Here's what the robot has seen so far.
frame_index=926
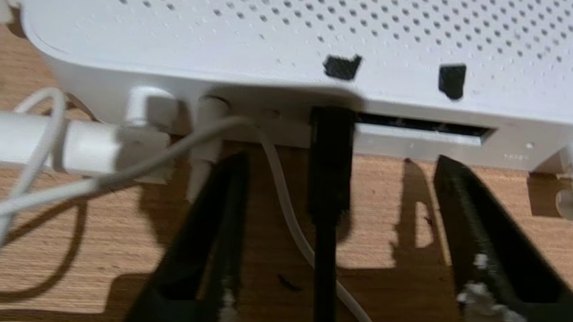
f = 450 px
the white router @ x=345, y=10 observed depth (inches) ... 4.9
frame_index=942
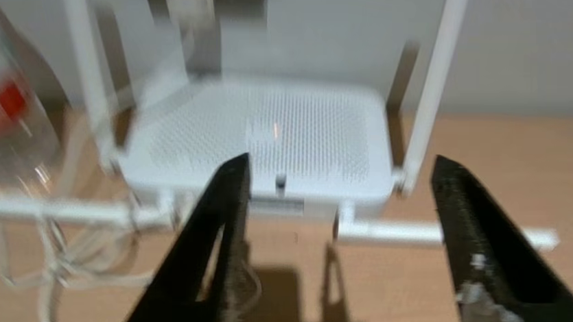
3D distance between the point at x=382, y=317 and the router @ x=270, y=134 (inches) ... 5.7
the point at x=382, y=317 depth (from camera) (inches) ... 10.8
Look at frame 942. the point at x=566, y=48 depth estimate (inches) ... 16.3
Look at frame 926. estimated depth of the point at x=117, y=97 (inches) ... 4.9
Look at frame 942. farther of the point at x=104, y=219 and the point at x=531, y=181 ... point at x=531, y=181
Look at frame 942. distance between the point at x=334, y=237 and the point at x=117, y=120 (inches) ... 7.6
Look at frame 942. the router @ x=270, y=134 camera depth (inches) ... 12.4
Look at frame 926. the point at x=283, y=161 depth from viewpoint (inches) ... 5.8
